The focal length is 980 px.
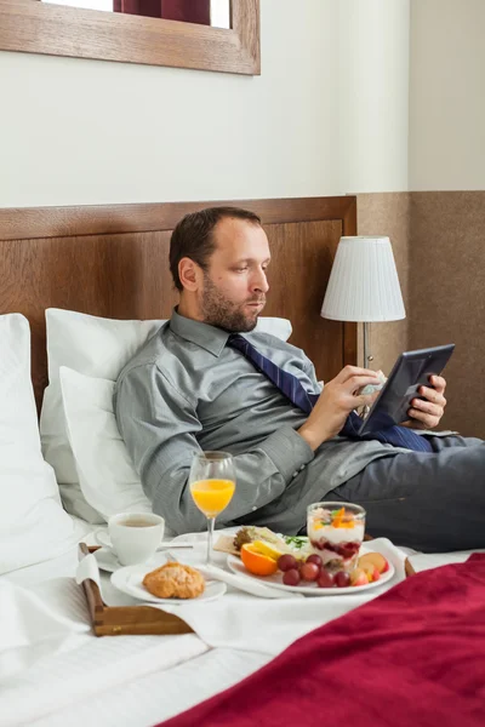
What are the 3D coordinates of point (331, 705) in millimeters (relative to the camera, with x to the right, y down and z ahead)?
(108, 417, 1192)

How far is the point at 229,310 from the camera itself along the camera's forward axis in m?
2.32

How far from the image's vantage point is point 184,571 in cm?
152

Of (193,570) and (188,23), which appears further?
(188,23)

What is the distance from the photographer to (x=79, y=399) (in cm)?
211

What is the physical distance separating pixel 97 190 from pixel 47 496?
2.76 feet

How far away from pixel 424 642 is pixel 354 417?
3.16 feet

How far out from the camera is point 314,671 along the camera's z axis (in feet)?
4.17

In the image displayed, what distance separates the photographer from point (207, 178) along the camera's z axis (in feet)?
9.02

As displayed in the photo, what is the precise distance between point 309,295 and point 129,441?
1.11m

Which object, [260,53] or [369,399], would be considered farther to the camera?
[260,53]

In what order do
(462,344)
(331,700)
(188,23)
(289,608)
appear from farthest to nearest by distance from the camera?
(462,344)
(188,23)
(289,608)
(331,700)

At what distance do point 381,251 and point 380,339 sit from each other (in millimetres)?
560

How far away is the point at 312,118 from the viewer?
3.08 metres

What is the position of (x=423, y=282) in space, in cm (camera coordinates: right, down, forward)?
(67, -30, 361)

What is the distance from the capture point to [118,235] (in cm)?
242

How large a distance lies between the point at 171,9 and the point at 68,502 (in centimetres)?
131

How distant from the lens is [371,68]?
10.9 feet

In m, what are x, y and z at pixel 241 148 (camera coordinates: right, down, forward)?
(0.00, -0.62, 2.84)

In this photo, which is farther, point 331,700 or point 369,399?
point 369,399

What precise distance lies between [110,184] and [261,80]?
0.68m

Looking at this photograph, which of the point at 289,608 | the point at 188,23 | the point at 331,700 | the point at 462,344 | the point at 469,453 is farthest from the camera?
the point at 462,344

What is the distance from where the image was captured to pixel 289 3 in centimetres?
295
